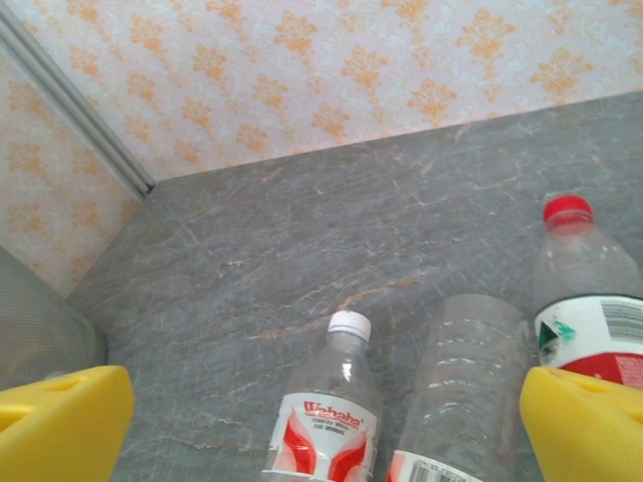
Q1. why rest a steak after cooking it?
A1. Resting lets the juices settle so less runs out when you slice it.

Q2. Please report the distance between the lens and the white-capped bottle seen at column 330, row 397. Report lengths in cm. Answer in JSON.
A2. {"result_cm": 24.1}

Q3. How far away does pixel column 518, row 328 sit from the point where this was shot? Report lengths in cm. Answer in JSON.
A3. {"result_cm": 23.9}

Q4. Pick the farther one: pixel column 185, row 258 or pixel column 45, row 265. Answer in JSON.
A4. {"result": "pixel column 45, row 265"}

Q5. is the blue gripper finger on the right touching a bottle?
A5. The gripper finger on the right is yellow, not blue, and it overlaps a bottle in view, though contact isn't clear.

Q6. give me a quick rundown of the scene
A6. A few clear plastic bottles are on a grey, marble-look surface in front of a patterned wall. Yellow gripper fingers show at the left and right edges, and there's a grey mesh object at the far left.

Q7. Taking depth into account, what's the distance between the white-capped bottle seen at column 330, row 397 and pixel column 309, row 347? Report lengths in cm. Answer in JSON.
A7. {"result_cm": 10.9}

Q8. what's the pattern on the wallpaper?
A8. Orange floral motifs on a pale background

